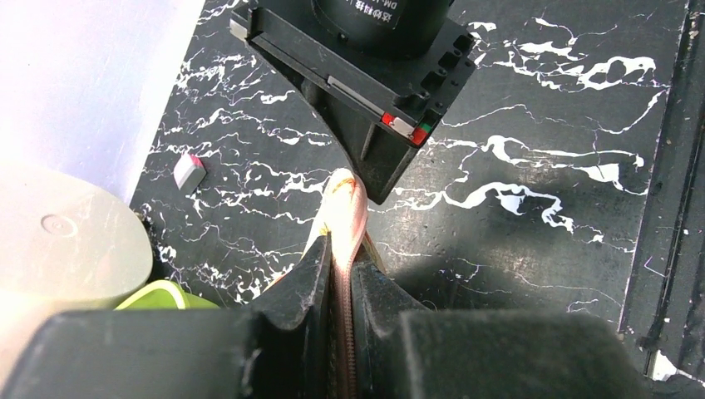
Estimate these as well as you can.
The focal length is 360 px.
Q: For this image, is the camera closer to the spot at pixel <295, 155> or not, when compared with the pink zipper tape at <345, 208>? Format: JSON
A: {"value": false}
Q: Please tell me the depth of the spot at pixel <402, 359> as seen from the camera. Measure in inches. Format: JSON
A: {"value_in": 1.4}
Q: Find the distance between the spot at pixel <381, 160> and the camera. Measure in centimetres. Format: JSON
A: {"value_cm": 19.8}
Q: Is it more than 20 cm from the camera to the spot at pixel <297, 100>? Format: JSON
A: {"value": true}
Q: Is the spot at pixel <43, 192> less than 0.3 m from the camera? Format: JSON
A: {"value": false}
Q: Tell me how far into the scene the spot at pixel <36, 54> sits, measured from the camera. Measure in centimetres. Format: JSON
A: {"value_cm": 52.7}
